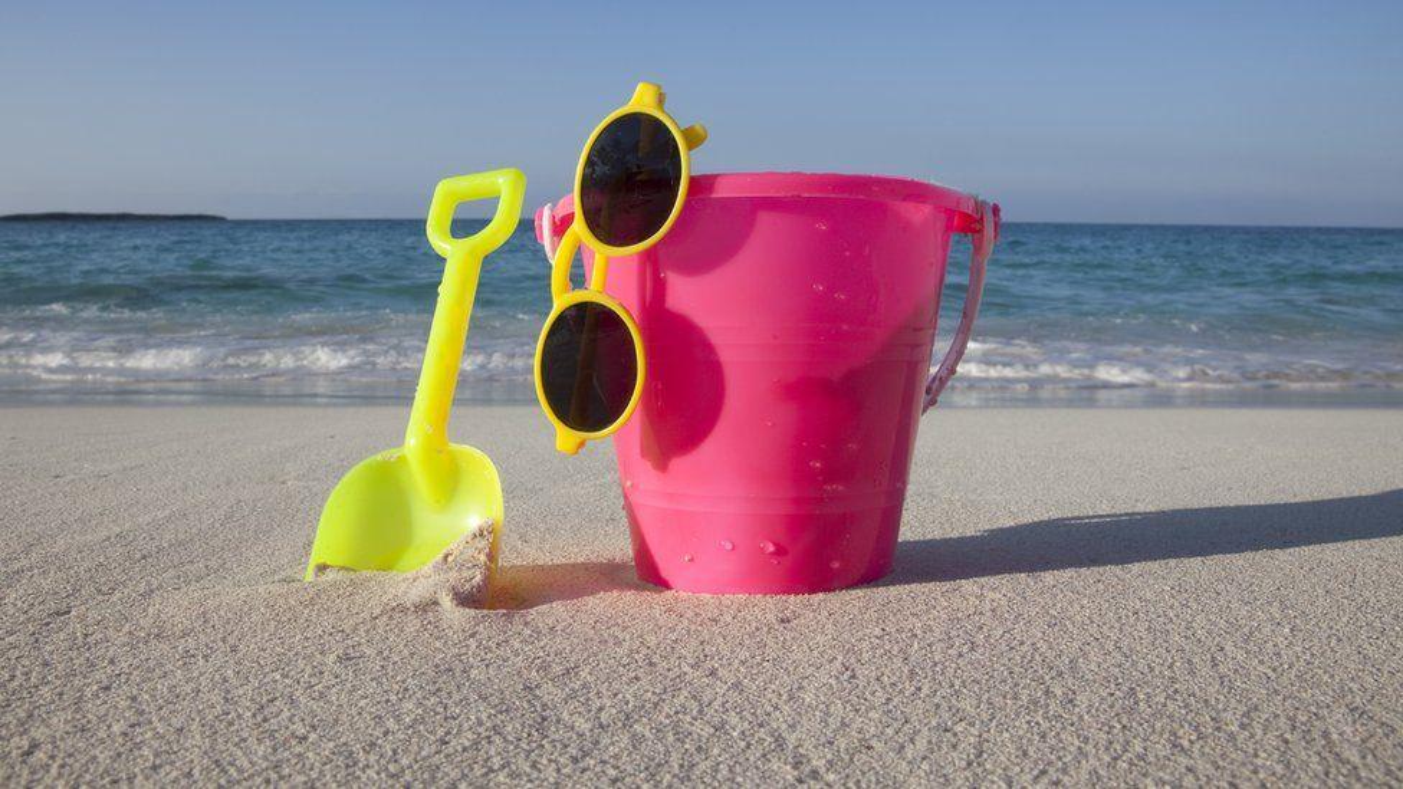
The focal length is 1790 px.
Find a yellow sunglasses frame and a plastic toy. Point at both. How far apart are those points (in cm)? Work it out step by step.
Yellow sunglasses frame: at (603, 255), depth ~ 62.1 cm
Plastic toy: at (788, 375), depth ~ 61.3 cm
Difference across the image ~ 7.7 cm
Depth difference = 62.1 - 61.3 = 0.8 cm
Straight-line distance = sqrt(difference across the image**2 + depth difference**2) = sqrt(7.7**2 + 0.8**2) = 7.7 cm
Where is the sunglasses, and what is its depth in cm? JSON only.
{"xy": [610, 226], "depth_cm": 61.0}
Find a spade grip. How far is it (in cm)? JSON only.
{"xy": [453, 318], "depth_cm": 66.4}
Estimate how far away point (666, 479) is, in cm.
63.5
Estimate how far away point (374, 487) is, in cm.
67.5
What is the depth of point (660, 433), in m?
0.630
